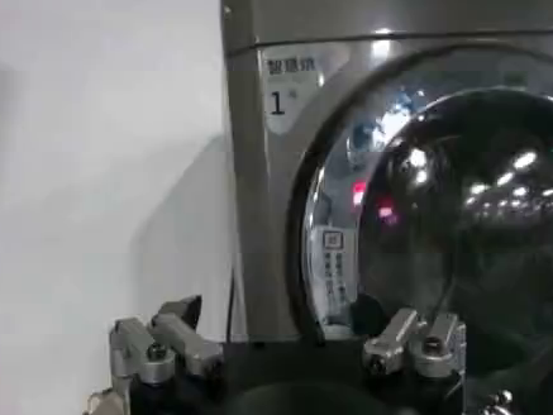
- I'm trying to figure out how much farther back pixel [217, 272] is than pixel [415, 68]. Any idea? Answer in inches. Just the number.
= 24.1
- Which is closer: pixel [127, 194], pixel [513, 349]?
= pixel [513, 349]
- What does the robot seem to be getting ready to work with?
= A front-loading washer or dryer
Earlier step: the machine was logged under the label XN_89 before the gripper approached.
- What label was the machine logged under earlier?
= XN_89
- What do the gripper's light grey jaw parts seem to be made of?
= Metal
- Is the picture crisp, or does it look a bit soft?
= It looks a bit soft and blurry, especially in the small details.
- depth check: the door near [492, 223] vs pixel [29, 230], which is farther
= pixel [29, 230]
